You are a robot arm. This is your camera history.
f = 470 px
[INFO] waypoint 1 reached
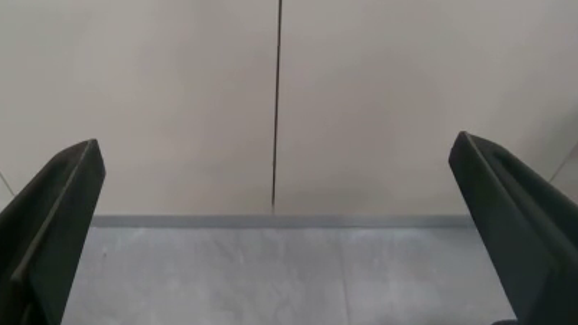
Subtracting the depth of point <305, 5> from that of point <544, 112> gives 0.14 metres.
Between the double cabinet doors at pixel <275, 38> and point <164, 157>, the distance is 0.23 metres.
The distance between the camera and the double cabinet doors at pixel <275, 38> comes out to 0.49 metres.
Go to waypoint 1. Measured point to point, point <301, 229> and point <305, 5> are 0.46 metres apart.
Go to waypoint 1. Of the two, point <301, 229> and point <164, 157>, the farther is point <301, 229>.
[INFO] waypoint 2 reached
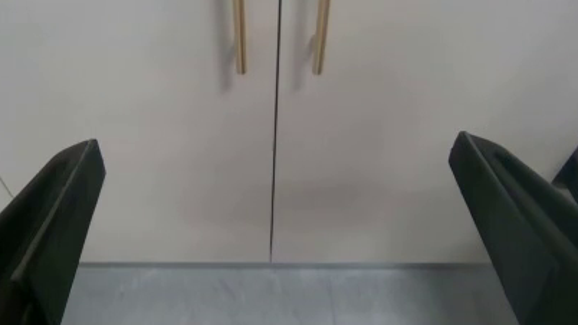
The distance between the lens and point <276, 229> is 0.75 metres.
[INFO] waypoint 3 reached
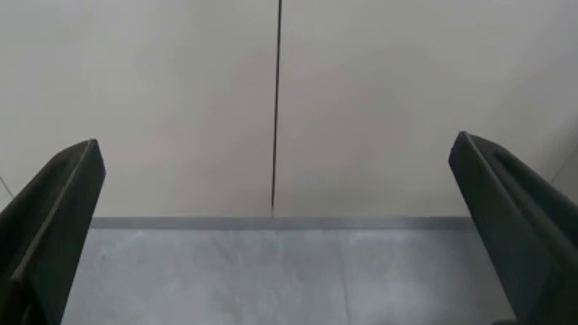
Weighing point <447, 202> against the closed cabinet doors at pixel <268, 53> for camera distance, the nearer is the closed cabinet doors at pixel <268, 53>.
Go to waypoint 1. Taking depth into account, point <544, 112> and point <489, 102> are 0.08 metres apart.
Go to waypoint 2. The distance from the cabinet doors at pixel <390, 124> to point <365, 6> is 0.17 metres.
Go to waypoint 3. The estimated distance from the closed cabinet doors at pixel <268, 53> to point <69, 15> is 0.20 metres.
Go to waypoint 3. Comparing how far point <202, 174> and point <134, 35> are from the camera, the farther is point <202, 174>.
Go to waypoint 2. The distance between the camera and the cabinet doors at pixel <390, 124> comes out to 0.59 metres.
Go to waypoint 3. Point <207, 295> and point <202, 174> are 0.21 metres apart.
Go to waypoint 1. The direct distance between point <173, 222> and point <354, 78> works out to 0.42 metres.
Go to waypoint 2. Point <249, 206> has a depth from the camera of 0.70 metres.
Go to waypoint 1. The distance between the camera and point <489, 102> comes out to 0.59 metres.
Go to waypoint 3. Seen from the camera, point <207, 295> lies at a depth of 0.73 metres.
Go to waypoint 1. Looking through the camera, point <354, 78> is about 0.54 metres away.
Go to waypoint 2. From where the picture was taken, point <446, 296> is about 0.93 metres away.
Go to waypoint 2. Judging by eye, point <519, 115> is 0.60 metres from the camera.
